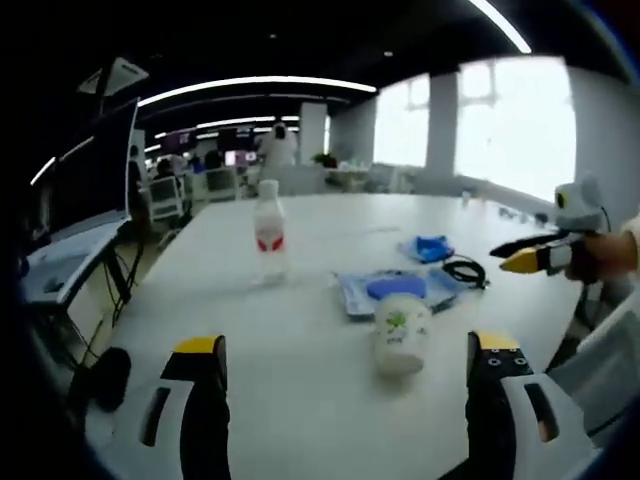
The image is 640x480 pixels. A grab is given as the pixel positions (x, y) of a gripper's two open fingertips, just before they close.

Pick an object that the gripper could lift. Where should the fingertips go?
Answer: [[363, 329], [438, 340]]

